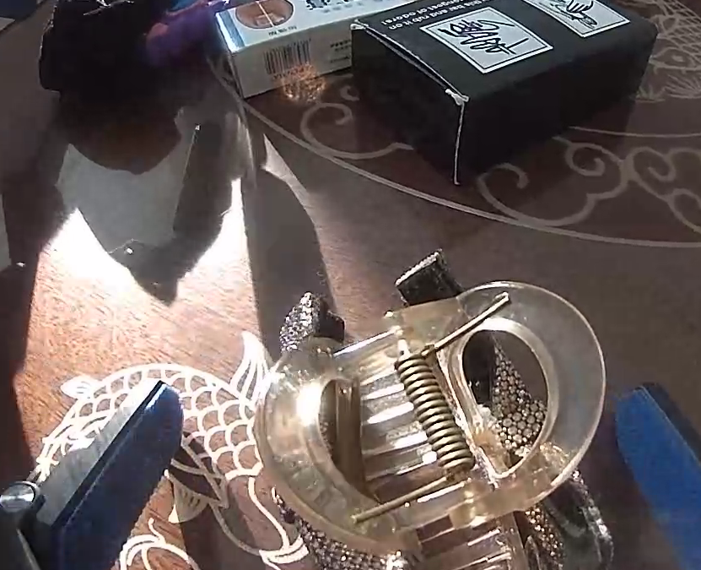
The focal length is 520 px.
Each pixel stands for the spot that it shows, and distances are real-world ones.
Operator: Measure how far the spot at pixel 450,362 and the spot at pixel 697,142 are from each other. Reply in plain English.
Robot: They're about 0.148m apart.
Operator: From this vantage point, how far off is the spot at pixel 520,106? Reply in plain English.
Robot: About 0.140m.
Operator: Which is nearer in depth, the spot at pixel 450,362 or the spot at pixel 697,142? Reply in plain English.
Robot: The spot at pixel 450,362 sits closer.
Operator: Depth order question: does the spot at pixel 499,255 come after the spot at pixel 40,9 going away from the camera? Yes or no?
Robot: No.
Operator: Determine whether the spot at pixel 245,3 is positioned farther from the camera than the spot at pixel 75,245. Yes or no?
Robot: Yes.
